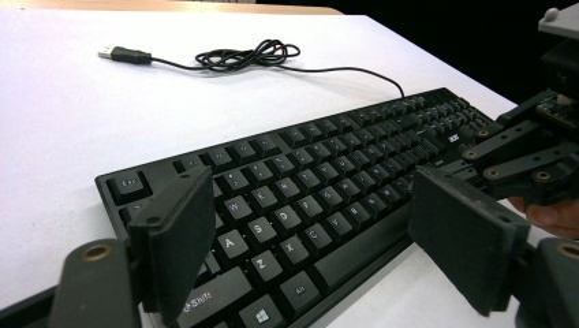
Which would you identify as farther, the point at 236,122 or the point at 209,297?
the point at 236,122

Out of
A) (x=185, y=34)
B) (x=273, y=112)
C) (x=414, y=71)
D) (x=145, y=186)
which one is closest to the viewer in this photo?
(x=145, y=186)

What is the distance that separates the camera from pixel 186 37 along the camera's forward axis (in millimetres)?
350

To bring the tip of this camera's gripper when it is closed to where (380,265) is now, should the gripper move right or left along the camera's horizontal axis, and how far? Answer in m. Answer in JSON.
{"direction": "right", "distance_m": 0.045}

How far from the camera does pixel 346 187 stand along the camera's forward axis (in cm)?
20.8

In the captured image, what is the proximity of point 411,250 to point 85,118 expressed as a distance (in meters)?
0.26

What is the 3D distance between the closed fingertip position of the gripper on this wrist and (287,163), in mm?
96

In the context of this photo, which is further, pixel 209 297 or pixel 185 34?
pixel 185 34

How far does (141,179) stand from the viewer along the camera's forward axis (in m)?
0.17

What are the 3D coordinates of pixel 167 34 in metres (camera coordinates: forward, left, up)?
(0.341, 0.140, 0.149)

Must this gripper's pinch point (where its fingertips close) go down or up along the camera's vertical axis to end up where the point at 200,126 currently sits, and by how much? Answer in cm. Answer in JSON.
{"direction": "up", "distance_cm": 3.7}

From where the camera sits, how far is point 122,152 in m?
0.20

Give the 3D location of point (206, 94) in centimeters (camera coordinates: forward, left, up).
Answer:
(27.7, 7.6, 6.4)

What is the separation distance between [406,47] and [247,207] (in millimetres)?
535

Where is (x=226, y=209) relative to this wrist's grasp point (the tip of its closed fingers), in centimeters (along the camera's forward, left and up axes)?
(5.7, 4.6, -2.0)

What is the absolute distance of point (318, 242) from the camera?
0.17 m

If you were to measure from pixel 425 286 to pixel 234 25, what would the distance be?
0.39 m

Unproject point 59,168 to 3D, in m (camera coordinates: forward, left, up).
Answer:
(0.180, 0.141, -0.003)

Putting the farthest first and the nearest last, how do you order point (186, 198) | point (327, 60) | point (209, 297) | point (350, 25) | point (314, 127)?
point (350, 25)
point (327, 60)
point (314, 127)
point (209, 297)
point (186, 198)

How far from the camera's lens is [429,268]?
204mm

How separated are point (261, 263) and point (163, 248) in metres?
0.10

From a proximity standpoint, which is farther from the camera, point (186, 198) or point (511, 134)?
point (511, 134)

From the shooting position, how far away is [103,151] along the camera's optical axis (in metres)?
0.20

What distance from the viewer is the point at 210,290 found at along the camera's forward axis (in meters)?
0.14

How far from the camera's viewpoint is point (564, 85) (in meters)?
0.17

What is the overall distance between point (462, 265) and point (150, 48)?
33.5 centimetres

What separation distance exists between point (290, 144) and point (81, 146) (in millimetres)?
144
